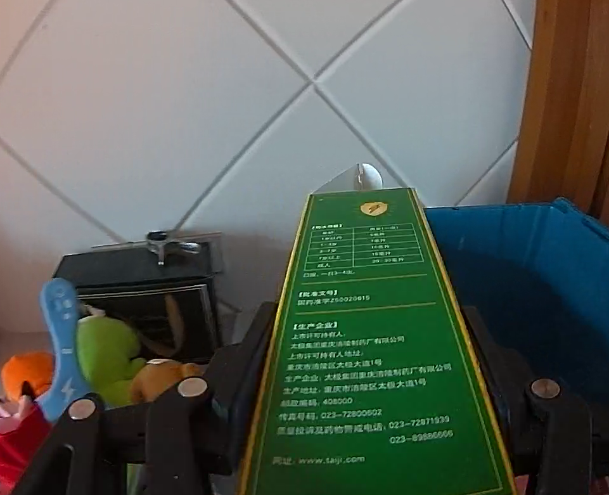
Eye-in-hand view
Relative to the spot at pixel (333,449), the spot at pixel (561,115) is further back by 0.55 m.
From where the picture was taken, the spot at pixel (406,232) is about 0.14 m away.
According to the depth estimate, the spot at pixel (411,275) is 0.11 m from the camera.
